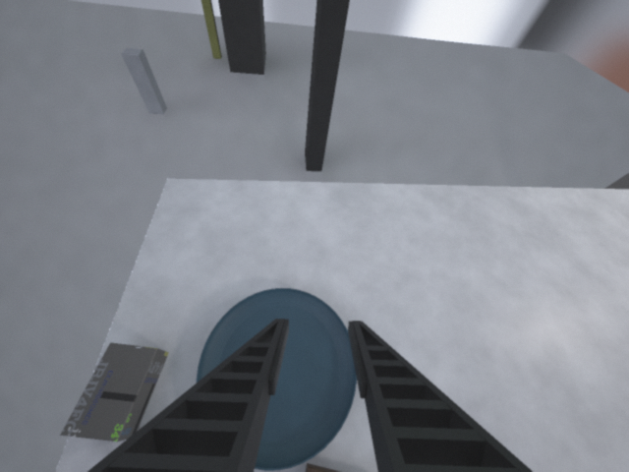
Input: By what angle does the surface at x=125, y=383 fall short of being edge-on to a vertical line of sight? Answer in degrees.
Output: 90
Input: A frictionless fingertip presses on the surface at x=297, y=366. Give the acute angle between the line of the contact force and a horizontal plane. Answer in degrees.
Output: 90
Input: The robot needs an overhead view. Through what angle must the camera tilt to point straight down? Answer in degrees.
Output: 34
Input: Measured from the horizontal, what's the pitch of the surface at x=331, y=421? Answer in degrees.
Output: 34
